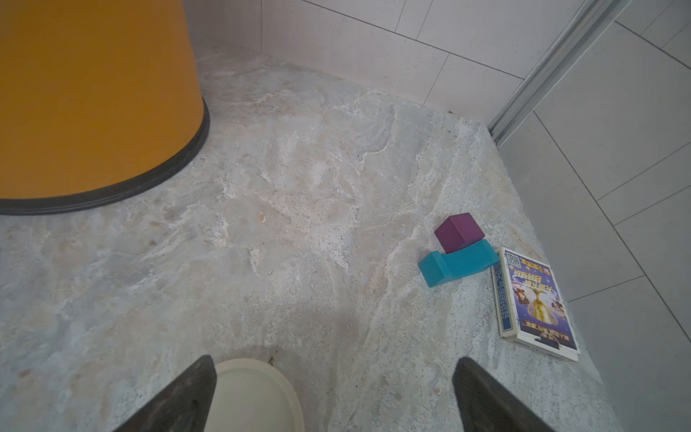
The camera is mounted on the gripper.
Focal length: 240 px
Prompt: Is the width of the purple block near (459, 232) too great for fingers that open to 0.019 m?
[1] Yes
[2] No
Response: 1

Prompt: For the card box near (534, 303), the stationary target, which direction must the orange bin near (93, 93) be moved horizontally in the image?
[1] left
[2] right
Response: 2

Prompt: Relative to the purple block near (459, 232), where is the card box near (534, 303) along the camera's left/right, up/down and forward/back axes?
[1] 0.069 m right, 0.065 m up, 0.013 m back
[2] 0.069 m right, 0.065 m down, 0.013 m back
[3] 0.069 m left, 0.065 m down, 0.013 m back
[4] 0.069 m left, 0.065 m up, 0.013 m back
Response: 2

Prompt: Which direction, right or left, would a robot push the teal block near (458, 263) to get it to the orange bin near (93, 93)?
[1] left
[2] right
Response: 1

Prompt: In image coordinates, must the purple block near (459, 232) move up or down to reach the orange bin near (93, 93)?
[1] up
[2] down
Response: 1

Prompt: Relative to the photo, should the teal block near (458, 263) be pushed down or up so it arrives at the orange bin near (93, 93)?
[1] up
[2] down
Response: 1

